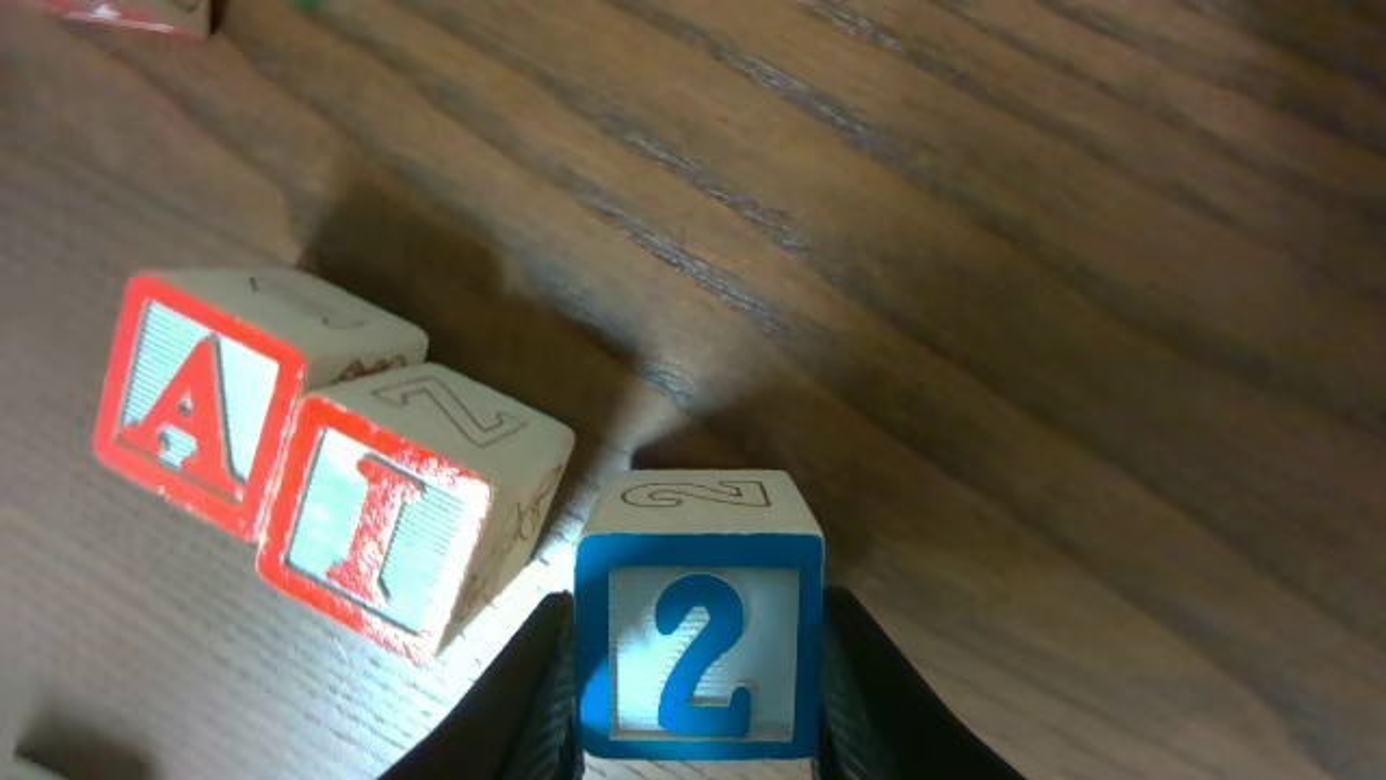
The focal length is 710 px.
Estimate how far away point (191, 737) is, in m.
0.147
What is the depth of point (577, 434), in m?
0.118
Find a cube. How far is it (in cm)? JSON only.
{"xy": [421, 469], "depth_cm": 9.1}
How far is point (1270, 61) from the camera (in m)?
0.091
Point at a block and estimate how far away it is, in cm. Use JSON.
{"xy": [700, 549], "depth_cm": 8.2}
